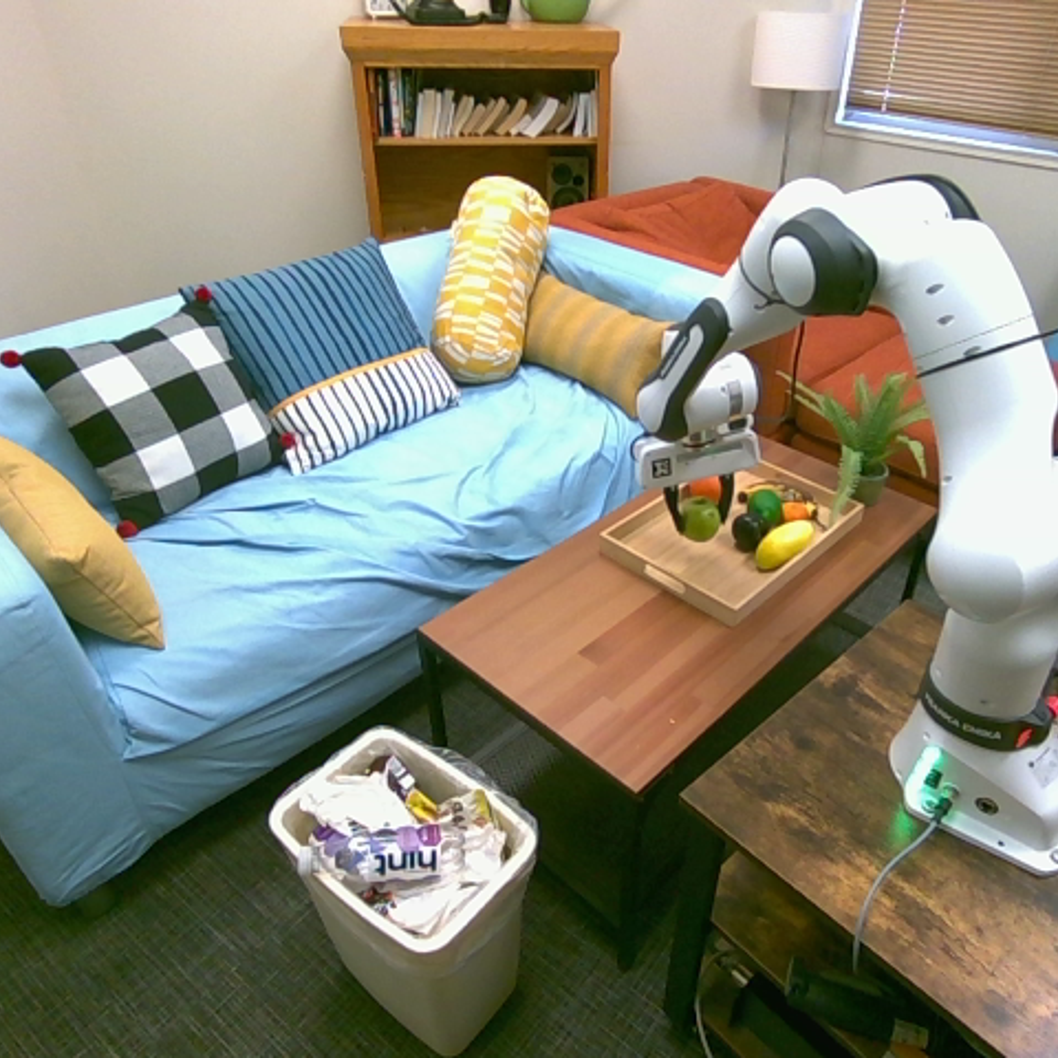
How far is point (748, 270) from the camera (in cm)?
100.7
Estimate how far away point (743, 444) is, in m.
1.379
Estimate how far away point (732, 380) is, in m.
1.203
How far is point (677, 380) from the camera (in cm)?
113.5
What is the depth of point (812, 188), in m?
0.921
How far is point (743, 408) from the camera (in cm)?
122.7
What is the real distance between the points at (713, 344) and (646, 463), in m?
0.330
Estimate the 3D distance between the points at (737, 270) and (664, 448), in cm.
37.5
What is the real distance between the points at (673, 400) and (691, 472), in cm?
24.9
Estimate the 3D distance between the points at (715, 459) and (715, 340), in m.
0.351
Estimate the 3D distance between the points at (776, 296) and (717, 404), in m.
0.226
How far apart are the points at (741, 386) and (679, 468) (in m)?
0.208
